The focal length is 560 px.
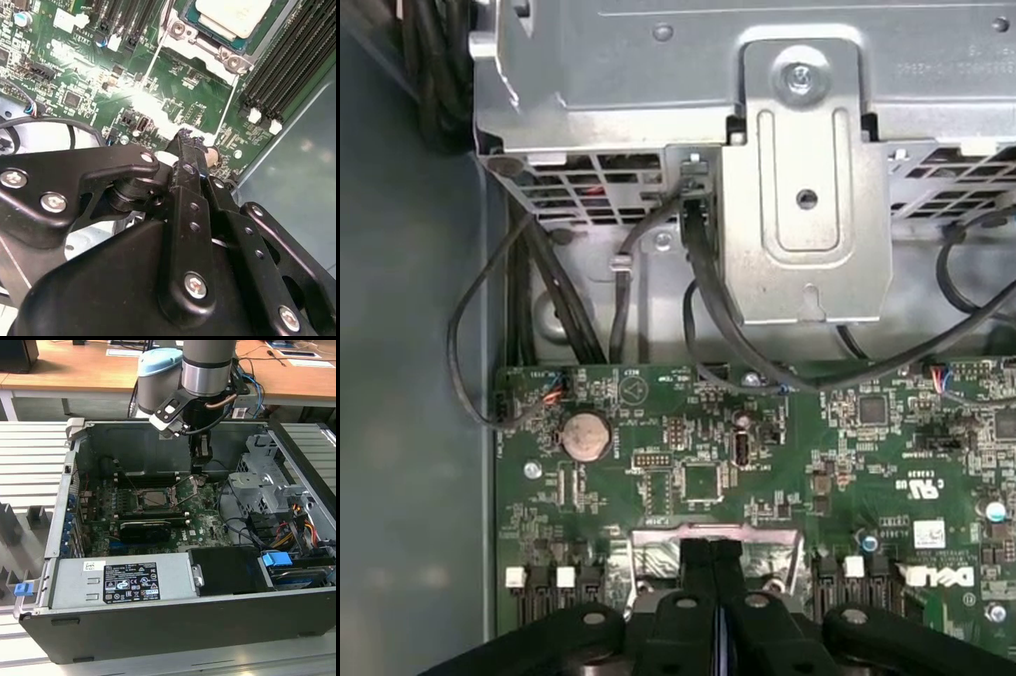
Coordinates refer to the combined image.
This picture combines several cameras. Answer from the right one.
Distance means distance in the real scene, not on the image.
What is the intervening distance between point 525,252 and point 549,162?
0.094m

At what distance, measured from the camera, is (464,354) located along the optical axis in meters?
0.215

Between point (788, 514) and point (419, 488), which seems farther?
point (788, 514)

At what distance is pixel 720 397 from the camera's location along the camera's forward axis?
24.0 centimetres

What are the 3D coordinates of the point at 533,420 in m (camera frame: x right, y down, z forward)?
(-0.062, 0.035, 0.240)

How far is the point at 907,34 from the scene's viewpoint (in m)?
0.165

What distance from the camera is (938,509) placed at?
0.236 meters

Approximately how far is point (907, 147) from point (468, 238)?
16.2cm

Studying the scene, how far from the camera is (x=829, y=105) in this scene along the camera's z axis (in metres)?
0.163

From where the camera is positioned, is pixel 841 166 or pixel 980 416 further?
pixel 980 416

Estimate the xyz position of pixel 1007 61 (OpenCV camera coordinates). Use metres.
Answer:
(0.097, -0.081, 0.164)

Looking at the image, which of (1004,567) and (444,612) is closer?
(444,612)

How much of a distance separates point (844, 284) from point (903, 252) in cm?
11.5

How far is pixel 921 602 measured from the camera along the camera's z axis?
0.212m

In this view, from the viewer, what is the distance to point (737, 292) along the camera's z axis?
0.526 feet

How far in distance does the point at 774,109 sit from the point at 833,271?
0.051 metres

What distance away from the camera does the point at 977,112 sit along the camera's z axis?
16.5cm
